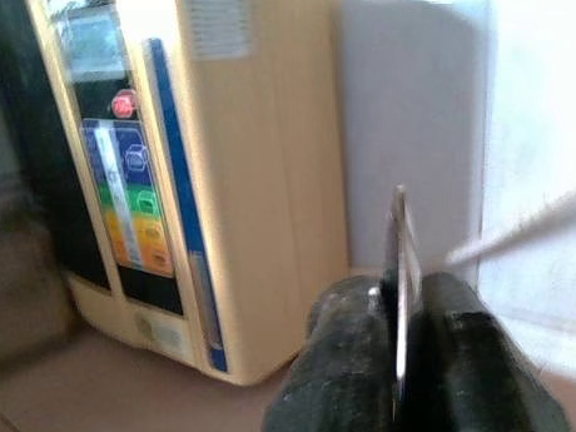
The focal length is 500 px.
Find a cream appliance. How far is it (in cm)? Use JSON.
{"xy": [192, 75], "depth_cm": 26.6}
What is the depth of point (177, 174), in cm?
29.4
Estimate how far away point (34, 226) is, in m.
0.40
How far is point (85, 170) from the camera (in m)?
0.34
